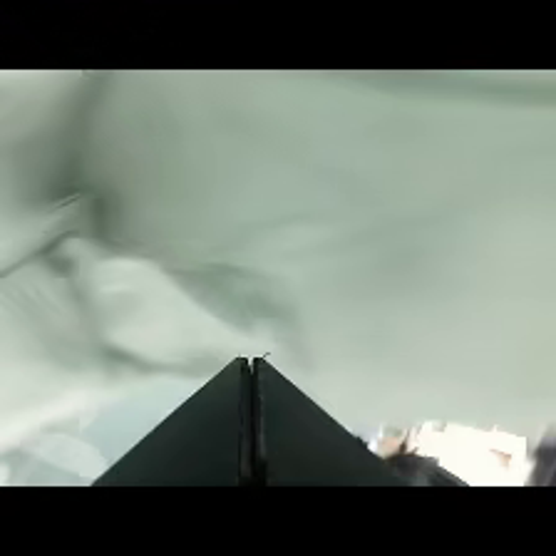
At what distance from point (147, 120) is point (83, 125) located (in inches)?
1.52

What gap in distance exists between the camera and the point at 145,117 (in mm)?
245

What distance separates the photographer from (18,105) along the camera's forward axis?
182 mm

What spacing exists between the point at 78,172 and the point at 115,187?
0.03 m

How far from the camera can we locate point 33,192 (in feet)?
0.68

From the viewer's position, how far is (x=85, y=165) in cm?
22.3

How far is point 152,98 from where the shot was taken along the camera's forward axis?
0.24 m

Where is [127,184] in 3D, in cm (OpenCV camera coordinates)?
(-5.5, -4.3, 25.2)

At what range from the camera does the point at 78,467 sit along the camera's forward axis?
0.885 feet

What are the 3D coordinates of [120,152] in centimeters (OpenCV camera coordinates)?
(-5.6, -5.4, 23.9)

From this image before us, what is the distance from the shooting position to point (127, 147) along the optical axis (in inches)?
9.54

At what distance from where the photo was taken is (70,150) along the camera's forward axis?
0.21 meters

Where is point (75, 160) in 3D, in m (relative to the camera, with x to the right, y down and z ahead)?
(-0.067, -0.047, 0.218)

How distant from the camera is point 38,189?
8.22 inches
